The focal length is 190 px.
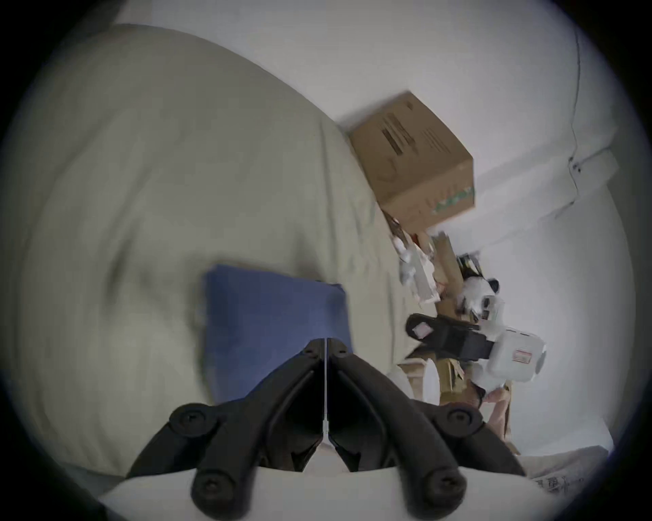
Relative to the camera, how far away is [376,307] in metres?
0.448

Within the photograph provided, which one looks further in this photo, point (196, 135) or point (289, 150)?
point (289, 150)

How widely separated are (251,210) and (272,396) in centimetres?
25.8

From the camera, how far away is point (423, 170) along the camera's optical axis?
72.4 centimetres

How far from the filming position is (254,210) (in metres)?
0.269

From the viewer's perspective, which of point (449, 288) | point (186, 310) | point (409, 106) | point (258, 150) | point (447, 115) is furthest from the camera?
point (449, 288)

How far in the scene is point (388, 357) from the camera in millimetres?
413

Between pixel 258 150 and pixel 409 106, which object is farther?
pixel 409 106

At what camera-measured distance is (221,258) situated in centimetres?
20.4

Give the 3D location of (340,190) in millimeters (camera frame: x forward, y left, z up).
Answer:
(543, -41, 209)

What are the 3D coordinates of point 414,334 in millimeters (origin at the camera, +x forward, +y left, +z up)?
(237, -121, -101)

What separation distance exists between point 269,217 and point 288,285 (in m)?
0.113

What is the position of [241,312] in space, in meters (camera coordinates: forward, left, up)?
(0.191, 0.091, -0.055)

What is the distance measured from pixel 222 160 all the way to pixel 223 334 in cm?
25.2

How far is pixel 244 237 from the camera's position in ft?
0.787

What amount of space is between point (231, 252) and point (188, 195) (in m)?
0.092

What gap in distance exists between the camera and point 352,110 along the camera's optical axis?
34.80 inches

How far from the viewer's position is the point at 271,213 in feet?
0.966

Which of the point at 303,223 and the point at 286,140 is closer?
the point at 303,223

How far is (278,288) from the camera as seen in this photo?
240 mm

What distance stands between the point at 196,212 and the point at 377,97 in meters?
1.158

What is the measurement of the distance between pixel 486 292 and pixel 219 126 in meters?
2.100

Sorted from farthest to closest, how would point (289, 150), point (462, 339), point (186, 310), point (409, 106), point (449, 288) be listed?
point (449, 288) → point (409, 106) → point (289, 150) → point (462, 339) → point (186, 310)
